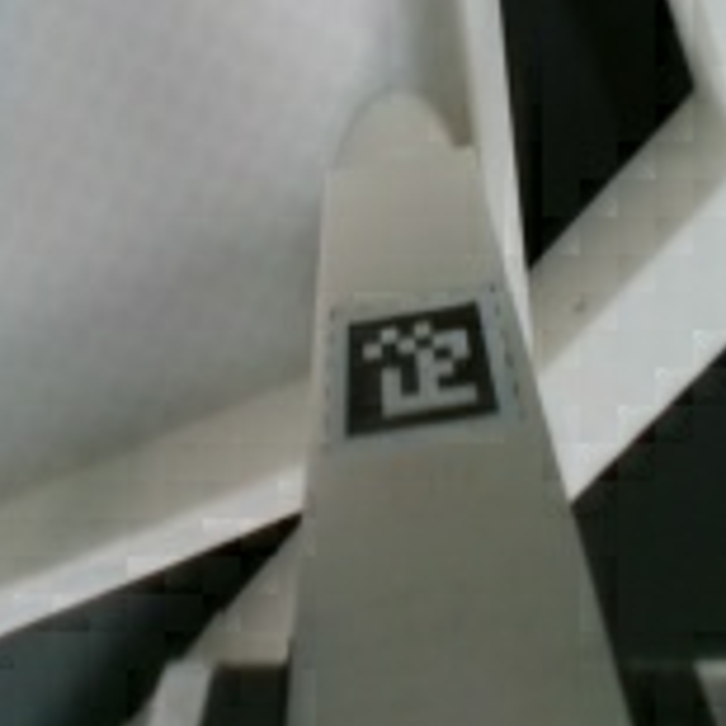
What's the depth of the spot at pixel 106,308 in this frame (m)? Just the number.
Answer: 0.186
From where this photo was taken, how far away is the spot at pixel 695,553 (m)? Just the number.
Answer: 0.209
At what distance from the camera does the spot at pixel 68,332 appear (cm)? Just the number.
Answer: 19.4
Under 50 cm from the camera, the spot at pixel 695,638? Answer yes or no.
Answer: yes
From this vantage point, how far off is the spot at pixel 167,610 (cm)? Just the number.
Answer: 21.8
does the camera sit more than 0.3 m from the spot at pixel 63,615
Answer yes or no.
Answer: no
